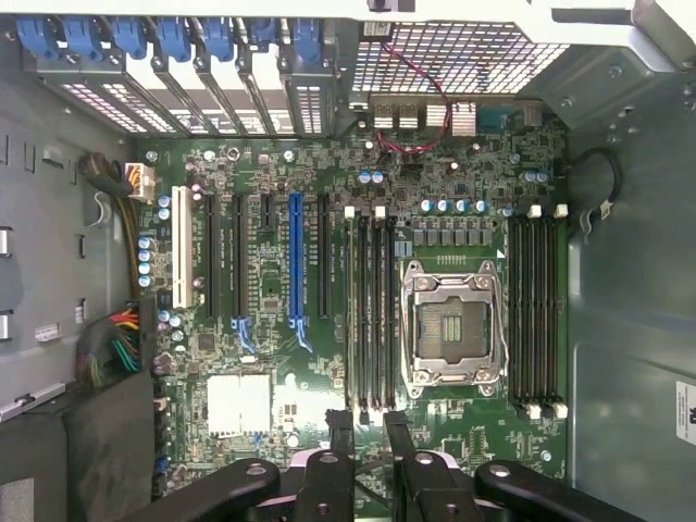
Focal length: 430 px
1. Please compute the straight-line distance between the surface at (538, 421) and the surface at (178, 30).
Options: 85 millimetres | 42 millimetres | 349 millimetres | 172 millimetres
349 millimetres
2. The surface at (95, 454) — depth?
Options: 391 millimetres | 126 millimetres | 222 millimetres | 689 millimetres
222 millimetres
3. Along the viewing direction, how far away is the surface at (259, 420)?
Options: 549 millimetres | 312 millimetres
312 millimetres
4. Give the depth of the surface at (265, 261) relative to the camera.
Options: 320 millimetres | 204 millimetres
320 millimetres
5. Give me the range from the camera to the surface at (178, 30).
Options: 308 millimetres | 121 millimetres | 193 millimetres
193 millimetres
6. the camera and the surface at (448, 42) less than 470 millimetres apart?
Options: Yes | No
Yes
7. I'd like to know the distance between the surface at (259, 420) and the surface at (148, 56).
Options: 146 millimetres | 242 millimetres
242 millimetres
